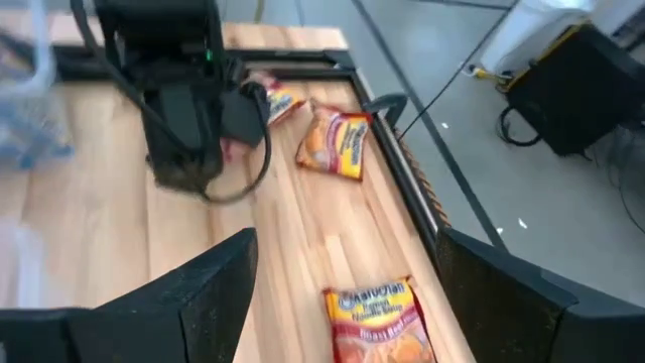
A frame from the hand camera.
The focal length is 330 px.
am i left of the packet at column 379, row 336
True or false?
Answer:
true
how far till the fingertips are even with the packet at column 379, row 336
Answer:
20.6 centimetres
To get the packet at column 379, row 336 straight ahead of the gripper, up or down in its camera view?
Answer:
down
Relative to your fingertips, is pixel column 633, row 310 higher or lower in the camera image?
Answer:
lower
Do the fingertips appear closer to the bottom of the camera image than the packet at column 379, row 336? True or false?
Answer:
false
